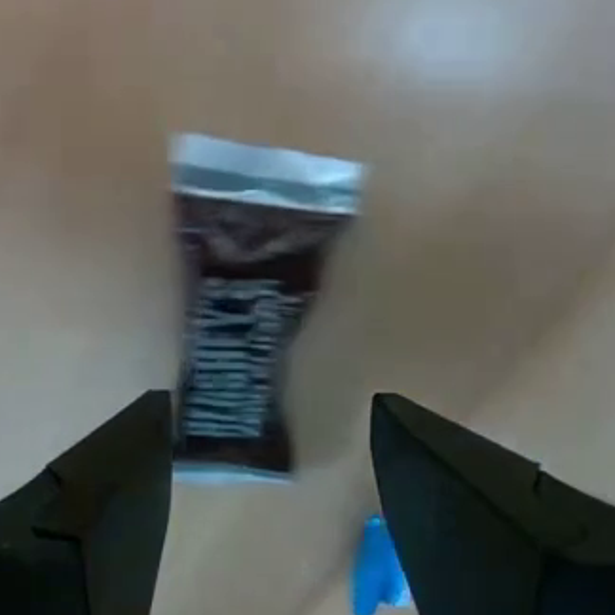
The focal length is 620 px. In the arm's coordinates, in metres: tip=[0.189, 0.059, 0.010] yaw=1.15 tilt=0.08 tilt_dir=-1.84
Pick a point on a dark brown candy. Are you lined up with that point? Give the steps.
Dark brown candy: at (247, 325)
Spot straight below the gripper: (274, 398)
Error right in the image ≈ -0.006 m
Error up in the image ≈ 0.015 m
Image right, in the arm's axes = (cos(yaw), sin(yaw)) = (cos(1.15), sin(1.15)) = (0.408, 0.913)
Image up, in the arm's axes = (-sin(yaw), cos(yaw)) = (-0.913, 0.408)
Move = error right × image right + error up × image up = -0.006 × (0.408, 0.913) + 0.015 × (-0.913, 0.408) = (-0.016, 0.001) m
New position = tip + move = (0.189, 0.059) + (-0.016, 0.001) = (0.173, 0.060) m
Distance to move = √((-0.016)² + 0.001²) = 0.016 m
Lined up (within 0.02 m)? 0.016 < 0.02, so yes
